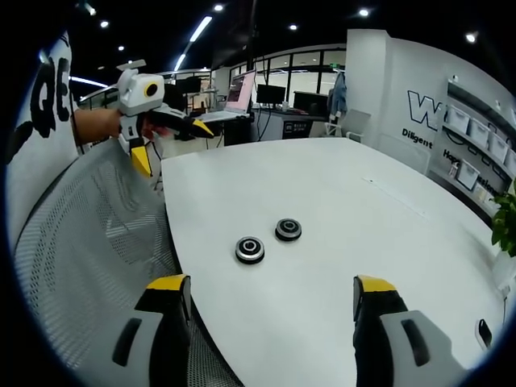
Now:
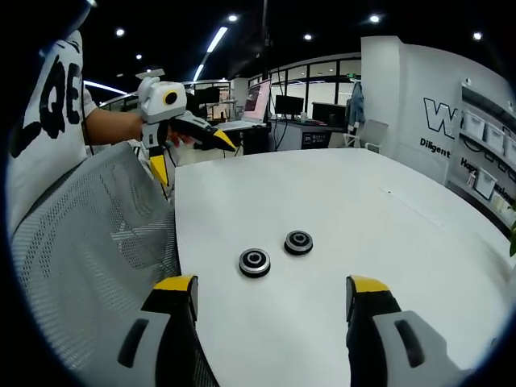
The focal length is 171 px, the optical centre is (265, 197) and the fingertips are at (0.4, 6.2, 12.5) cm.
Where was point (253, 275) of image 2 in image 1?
[249, 262]
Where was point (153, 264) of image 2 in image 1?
[147, 258]
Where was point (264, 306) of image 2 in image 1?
[262, 291]
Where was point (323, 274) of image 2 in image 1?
[313, 259]
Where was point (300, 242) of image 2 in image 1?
[290, 229]
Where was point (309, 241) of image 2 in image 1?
[298, 228]
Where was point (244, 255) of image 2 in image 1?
[240, 243]
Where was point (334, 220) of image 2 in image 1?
[319, 208]
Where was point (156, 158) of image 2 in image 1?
[138, 149]
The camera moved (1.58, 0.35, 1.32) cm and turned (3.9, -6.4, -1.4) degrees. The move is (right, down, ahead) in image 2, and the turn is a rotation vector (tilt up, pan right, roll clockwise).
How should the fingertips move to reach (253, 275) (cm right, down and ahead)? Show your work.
Match in image 1: (249, 262)
Lens distortion: small
Without the rotation = (249, 262) rotated by (-3.9, 6.4, 1.4) degrees = (266, 275)
Shift in x = 266 - 253 = 13 px
Pixels from centre = 266 - 265 = 1 px
Depth = (focal length * move right - pixels from centre * move ahead) / shift = (171 * 1.58 - 1 * 1.32) / 13 = (270.18 - 1.32) / 13 = 268.86 / 13 = 20.7 cm
Right of the camera ≈ -1.6 cm
Down from the camera ≈ 10.2 cm
Offset = (right, down, depth) - fingertips = (-1.6, 10.2, 20.7) - (0.4, 6.2, 12.5) = (-2.0, 4.0, 8.2) cm
Between the fingers? no
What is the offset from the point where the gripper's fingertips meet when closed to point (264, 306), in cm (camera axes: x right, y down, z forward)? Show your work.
Match in image 1: (262, 291)
Lens distortion: noticeable, but triangulation still works here
Without the rotation = (262, 291) rotated by (-3.9, 6.4, 1.4) degrees = (279, 307)
Shift in x = 279 - 264 = 15 px
Pixels from centre = 279 - 265 = 14 px
Depth = (focal length * move right - pixels from centre * move ahead) / shift = (171 * 1.58 - 14 * 1.32) / 15 = (270.18 - 18.48) / 15 = 251.7 / 15 = 16.8 cm
Right of the camera ≈ -0.1 cm
Down from the camera ≈ 12.5 cm
Offset = (right, down, depth) - fingertips = (-0.1, 12.5, 16.8) - (0.4, 6.2, 12.5) = (-0.5, 6.3, 4.3) cm
Between the fingers? no
